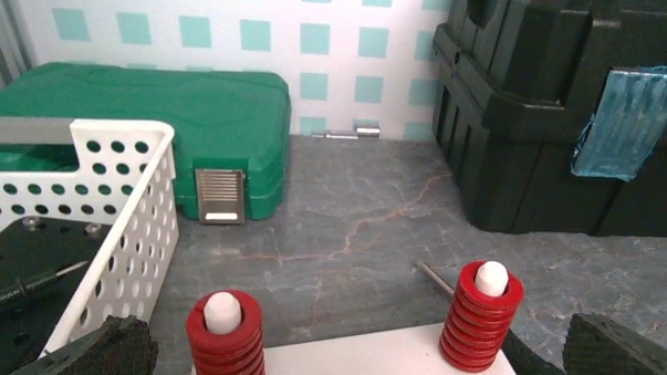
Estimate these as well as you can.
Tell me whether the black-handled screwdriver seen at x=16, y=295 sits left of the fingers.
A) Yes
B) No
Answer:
A
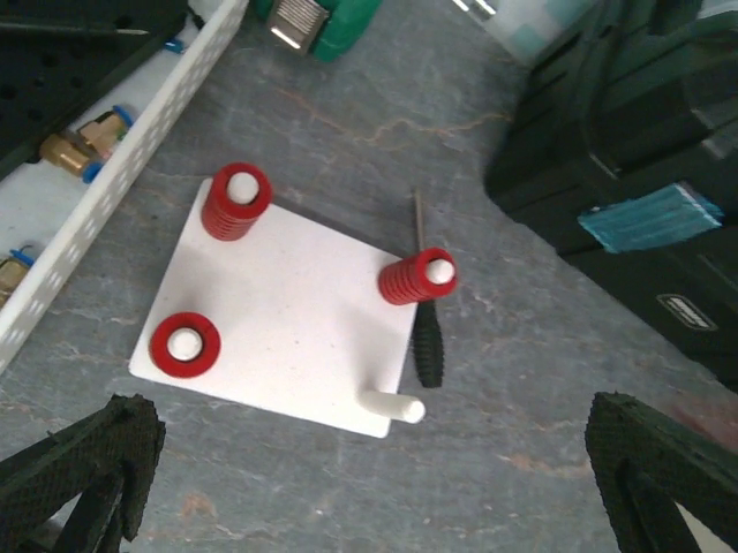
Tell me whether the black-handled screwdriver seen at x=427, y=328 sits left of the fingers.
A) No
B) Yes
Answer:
A
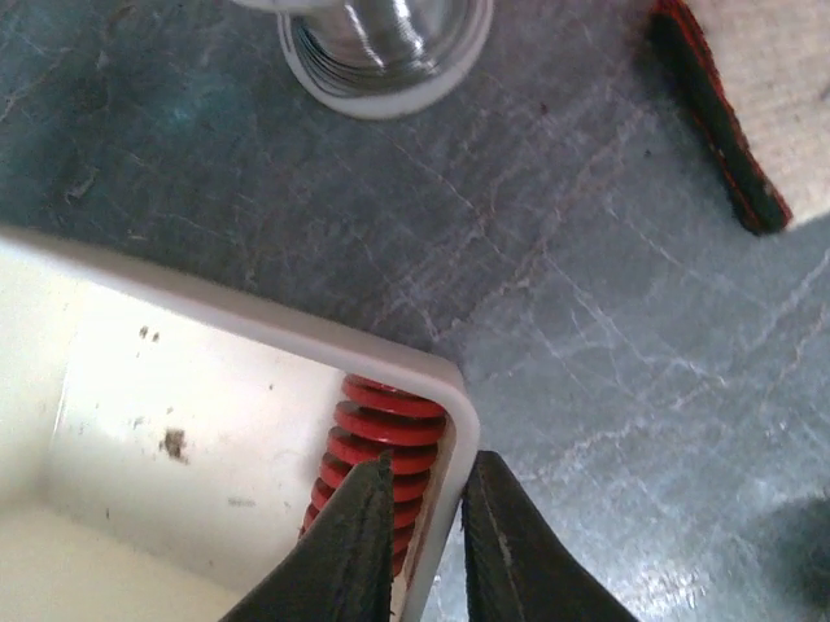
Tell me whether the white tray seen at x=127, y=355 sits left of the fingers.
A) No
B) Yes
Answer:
B
